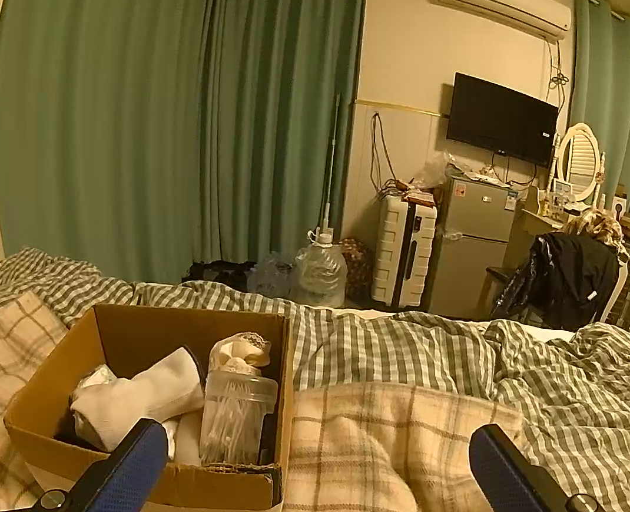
distance from camera to the spot at (252, 279)? Tell me briefly.

About 1.95 meters.

how far between the spot at (416, 168) and the spot at (273, 63)
Tell me briefly.

Around 1.10 meters, point to point.

Quick sanity check: the spot at (537, 261) more than 0.66 meters out from the camera? True or false?

true

